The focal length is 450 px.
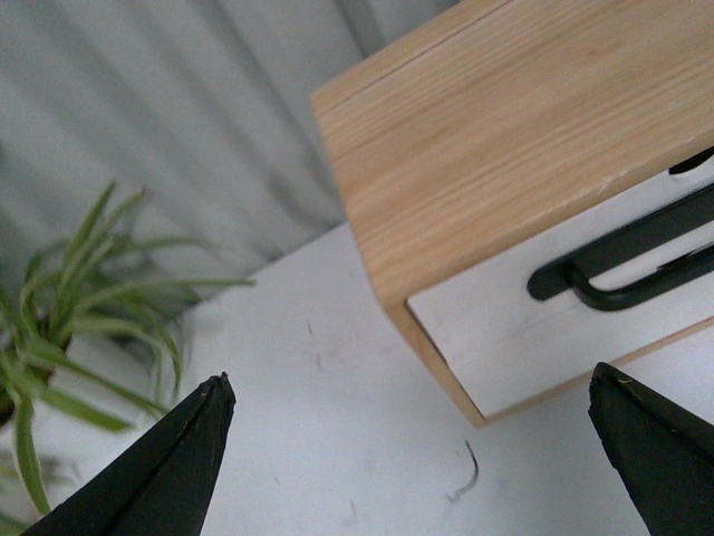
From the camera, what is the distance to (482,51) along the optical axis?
0.314 meters

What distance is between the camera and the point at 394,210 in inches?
10.07

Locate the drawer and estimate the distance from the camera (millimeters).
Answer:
(502,324), 262 millimeters

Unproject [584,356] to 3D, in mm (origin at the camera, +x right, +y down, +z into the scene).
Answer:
(163, 59, 318)

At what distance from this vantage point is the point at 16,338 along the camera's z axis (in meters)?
0.466

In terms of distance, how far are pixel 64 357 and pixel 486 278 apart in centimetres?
39.0

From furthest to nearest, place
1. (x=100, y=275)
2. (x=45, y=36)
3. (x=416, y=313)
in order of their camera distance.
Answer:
(x=100, y=275) > (x=45, y=36) > (x=416, y=313)

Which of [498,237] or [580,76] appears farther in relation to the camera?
[580,76]

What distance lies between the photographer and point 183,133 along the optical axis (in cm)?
45.4

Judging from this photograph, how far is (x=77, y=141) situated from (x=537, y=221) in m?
0.436

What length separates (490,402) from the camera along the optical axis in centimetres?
33.5

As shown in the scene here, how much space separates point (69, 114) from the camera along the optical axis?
16.49 inches

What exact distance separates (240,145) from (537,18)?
30.8cm

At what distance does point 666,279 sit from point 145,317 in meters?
0.556

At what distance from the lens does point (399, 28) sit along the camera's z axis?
0.417m

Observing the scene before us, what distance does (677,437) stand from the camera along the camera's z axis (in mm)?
77

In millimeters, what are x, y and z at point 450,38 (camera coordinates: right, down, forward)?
(73, -185, 348)

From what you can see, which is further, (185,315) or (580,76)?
(185,315)
